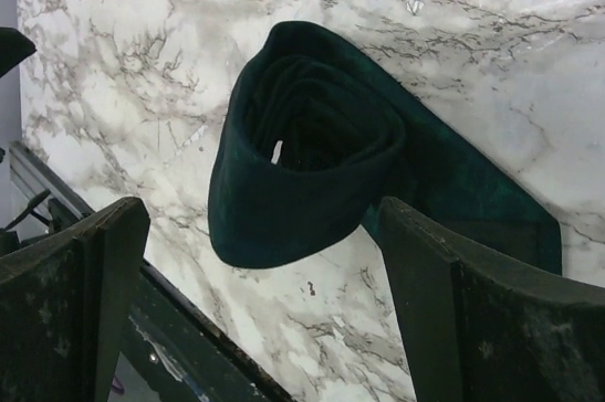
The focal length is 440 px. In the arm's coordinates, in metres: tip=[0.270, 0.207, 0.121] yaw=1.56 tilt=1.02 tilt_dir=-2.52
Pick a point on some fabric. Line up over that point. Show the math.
Fabric: pixel (323, 190)
Going straight down, the gripper lands at: (296, 197)
Gap right in the image ≈ 0.004 m
Gap up in the image ≈ 0.001 m
Image right, in the arm's axes = (cos(yaw), sin(yaw)) = (cos(1.56), sin(1.56)) = (0.011, 1.000)
Image up, in the arm's axes = (-sin(yaw), cos(yaw)) = (-1.000, 0.011)
Move = gap right * image right + gap up * image up = 0.004 * (0.011, 1.000) + 0.001 * (-1.000, 0.011) = (-0.001, 0.004) m
Goal = tip + move = (0.270, 0.207) + (-0.001, 0.004) = (0.269, 0.211) m
Length of the move = sqrt((-0.001)^2 + 0.004^2) = 0.004 m
Lined up to begin with (within 0.02 m)? 0.004 < 0.02, so yes
